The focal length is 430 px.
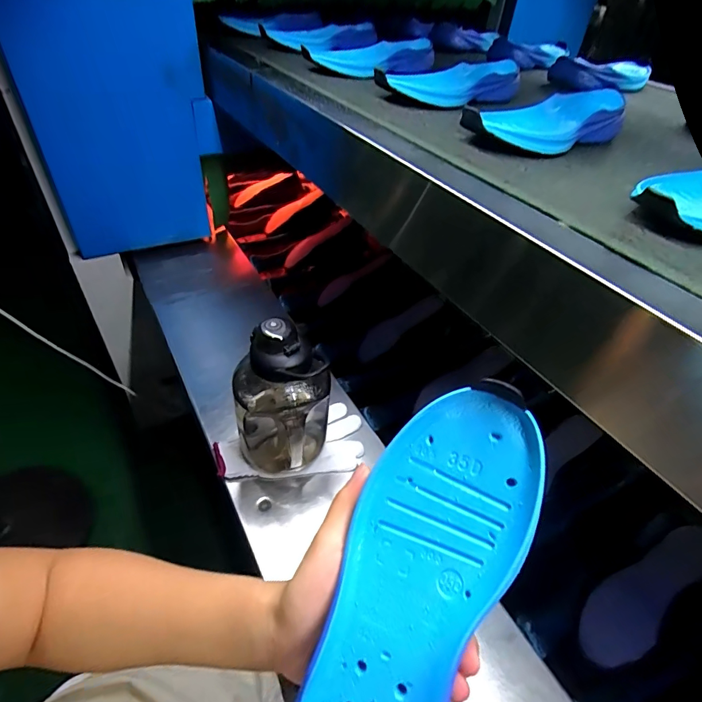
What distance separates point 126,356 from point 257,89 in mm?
808

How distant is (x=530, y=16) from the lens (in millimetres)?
1223

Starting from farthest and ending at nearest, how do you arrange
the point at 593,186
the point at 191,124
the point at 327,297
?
the point at 327,297
the point at 191,124
the point at 593,186

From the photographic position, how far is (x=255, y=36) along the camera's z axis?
90.9cm

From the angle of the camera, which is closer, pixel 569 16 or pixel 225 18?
pixel 225 18

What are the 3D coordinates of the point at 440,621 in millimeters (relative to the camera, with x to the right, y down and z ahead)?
(48, 144, 228)

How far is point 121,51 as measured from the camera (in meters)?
0.648

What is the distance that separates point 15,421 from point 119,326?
0.512 m

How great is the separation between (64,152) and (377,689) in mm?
1227

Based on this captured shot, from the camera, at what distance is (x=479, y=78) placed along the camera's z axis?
2.095 feet

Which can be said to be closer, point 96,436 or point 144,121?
point 144,121

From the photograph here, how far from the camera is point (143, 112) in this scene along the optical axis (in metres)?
0.828

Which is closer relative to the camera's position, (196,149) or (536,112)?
(536,112)

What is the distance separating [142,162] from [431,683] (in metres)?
1.083

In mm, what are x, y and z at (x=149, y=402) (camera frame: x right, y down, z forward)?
(-612, 156, 1305)

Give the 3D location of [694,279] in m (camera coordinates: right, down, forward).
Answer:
(0.239, -0.050, 0.298)

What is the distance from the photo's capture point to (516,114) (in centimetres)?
51.2

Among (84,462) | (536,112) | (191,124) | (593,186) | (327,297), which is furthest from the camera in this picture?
(84,462)

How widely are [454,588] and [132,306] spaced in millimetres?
1065

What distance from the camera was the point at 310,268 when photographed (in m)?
1.170

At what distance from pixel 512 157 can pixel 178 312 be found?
2.263ft

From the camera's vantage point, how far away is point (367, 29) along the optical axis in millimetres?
906

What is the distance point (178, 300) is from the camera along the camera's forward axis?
35.43 inches
